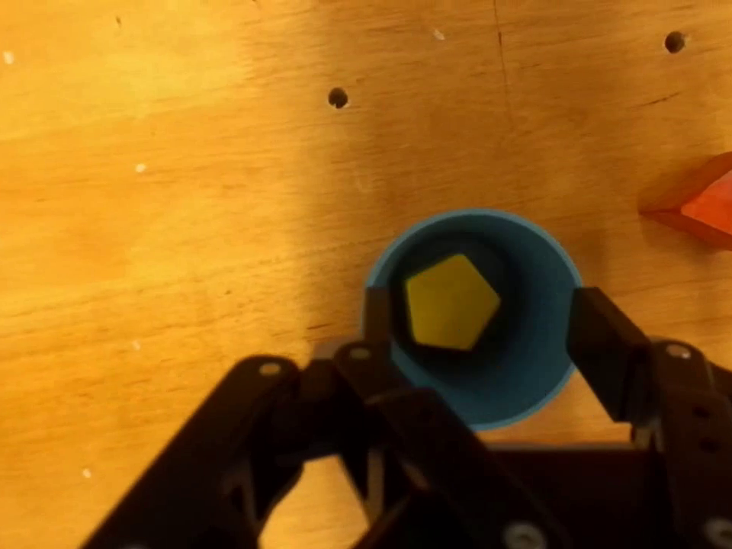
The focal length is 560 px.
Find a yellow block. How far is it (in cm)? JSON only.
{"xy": [451, 303], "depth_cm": 23.7}
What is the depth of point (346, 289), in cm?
29.0
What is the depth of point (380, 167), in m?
0.284
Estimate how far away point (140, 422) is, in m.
0.300
